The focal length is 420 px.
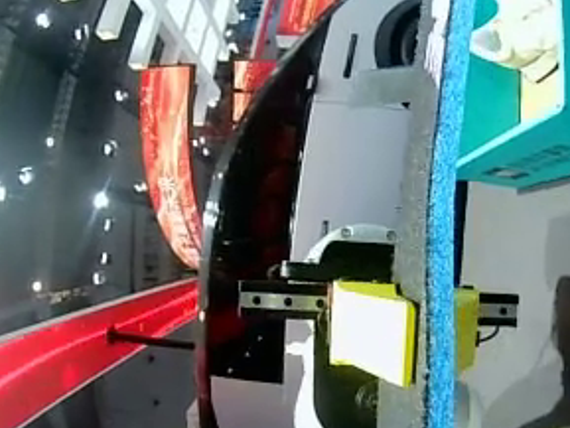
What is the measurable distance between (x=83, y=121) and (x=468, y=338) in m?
5.990

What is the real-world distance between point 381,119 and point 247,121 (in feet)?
2.807

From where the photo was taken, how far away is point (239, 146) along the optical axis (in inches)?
104.74

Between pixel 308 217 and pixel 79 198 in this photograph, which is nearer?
pixel 308 217

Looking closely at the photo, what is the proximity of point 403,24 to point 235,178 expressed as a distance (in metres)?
1.502

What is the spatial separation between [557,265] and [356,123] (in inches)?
89.29

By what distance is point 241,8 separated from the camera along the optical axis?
6.456 metres

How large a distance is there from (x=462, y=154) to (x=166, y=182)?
5748 millimetres

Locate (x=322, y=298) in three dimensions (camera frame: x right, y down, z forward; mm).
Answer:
(17, 38, 188)

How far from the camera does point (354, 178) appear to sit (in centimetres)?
261.1

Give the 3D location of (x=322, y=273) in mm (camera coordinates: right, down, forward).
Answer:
(18, 29, 204)

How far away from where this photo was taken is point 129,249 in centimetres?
627.7

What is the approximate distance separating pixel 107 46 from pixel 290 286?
20.464ft

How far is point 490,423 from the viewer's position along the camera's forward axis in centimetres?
60.3

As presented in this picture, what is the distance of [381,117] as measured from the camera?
2630 mm

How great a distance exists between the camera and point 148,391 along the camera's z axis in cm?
582.0

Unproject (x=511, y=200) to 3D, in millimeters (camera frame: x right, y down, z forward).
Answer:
(379, -33, 636)

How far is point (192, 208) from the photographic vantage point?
19.517ft

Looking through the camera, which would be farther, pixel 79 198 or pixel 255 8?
pixel 255 8

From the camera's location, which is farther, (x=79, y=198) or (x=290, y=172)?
(x=79, y=198)

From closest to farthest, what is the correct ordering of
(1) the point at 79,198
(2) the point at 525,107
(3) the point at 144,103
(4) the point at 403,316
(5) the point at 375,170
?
(4) the point at 403,316
(2) the point at 525,107
(5) the point at 375,170
(1) the point at 79,198
(3) the point at 144,103

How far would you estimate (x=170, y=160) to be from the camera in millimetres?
5959

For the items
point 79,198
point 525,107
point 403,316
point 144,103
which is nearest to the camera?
point 403,316
